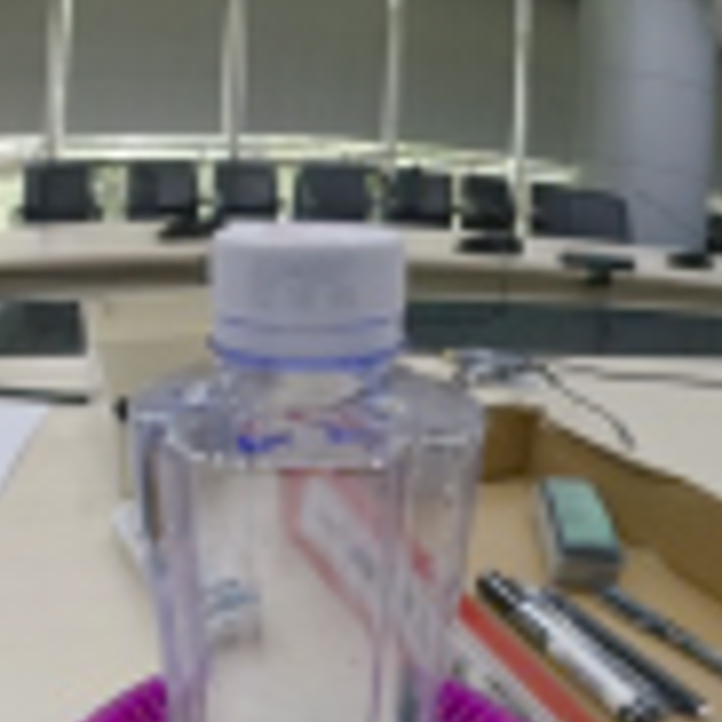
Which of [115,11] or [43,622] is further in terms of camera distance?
[115,11]

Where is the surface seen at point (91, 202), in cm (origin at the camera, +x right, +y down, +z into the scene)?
(-187.8, -114.8, 455.2)

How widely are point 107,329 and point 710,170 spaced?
4792 mm

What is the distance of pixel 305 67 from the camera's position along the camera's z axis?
529.7 centimetres

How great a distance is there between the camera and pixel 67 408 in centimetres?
66.5

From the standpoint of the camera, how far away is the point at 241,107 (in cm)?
518.7

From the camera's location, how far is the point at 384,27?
17.932ft

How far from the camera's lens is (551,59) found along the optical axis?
20.291 feet

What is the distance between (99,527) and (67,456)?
0.13 m

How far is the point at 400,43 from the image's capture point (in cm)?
556.1

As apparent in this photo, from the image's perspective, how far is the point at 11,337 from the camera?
218.0cm

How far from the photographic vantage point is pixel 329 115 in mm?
5505

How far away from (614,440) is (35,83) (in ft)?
16.64

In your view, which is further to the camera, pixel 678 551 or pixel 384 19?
pixel 384 19

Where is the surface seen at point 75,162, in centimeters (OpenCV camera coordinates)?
(-198.2, -143.4, 446.6)

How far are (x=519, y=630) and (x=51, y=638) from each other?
0.883 feet

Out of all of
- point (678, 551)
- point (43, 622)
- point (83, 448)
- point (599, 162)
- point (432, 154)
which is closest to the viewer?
point (43, 622)
